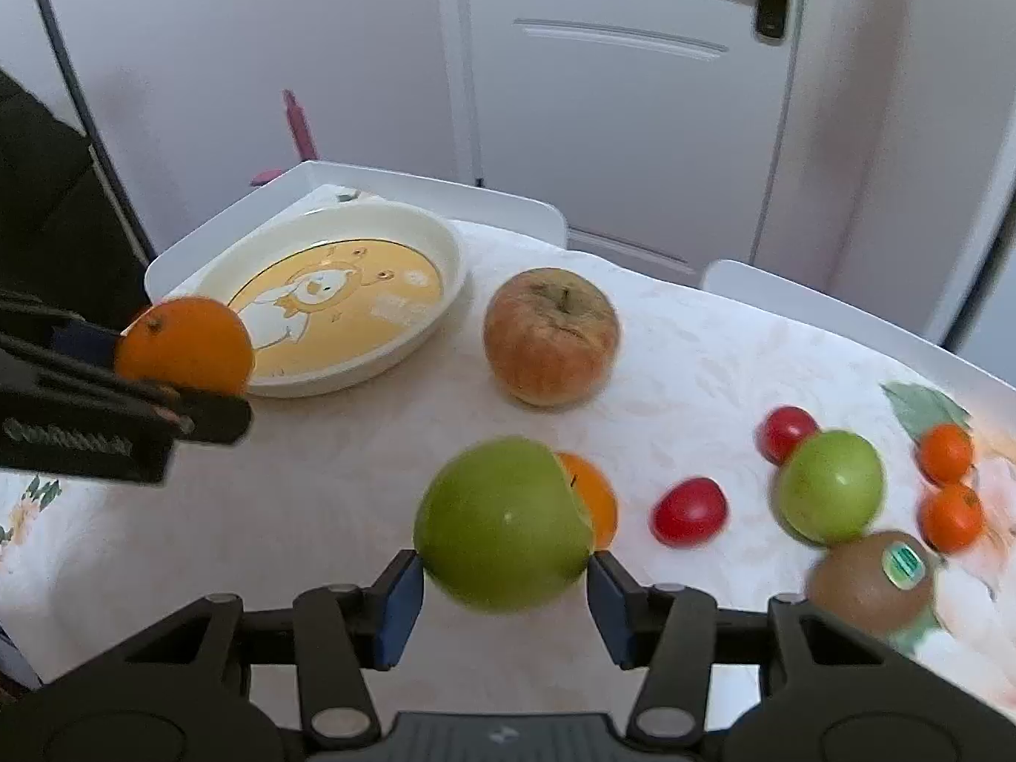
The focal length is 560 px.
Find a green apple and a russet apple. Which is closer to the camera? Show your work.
Green apple: pixel (504, 523), depth ≈ 12.0 cm
Russet apple: pixel (552, 336), depth ≈ 25.5 cm
Compare the depths: 12.0 < 25.5
Closer: green apple
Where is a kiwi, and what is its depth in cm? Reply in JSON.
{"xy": [865, 581], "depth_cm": 19.0}
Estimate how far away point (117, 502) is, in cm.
27.1
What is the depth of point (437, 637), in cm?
22.2
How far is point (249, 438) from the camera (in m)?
0.30
